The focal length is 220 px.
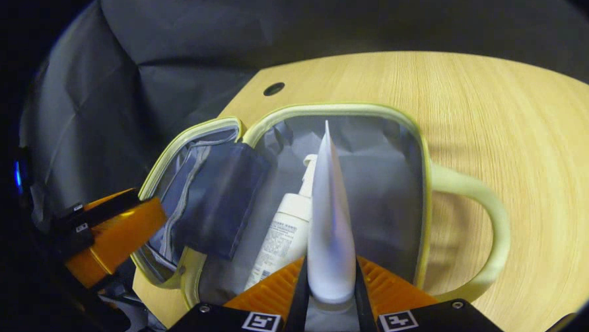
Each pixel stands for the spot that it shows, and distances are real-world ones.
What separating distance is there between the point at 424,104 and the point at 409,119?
12.5 centimetres

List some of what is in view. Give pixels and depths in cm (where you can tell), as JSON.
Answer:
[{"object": "pale green handle", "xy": [500, 234]}, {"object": "white pump bottle", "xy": [285, 233], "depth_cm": 17.2}, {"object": "small suitcase", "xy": [424, 188]}, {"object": "white tube", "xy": [329, 207]}]

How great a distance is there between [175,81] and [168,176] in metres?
0.45

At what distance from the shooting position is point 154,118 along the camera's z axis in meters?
0.65

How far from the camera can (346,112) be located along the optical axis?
0.21 metres

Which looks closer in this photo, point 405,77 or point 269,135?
point 269,135

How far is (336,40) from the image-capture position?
1.227 ft

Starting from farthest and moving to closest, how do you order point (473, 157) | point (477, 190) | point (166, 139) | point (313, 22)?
1. point (166, 139)
2. point (313, 22)
3. point (473, 157)
4. point (477, 190)

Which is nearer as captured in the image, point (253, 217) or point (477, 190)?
point (477, 190)

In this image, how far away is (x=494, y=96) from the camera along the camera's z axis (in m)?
0.20

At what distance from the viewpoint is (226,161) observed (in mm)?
244

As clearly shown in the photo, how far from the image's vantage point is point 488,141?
17.6 cm

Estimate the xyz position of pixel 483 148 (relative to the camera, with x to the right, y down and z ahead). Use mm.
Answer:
(220, -25, 175)

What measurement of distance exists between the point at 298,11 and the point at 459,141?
1.279 feet

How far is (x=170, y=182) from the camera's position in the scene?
1.135ft

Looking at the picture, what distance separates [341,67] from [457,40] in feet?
0.83

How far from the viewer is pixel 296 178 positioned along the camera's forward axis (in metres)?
0.26

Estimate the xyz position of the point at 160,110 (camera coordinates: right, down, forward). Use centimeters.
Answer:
(-50.5, -22.8, 64.7)
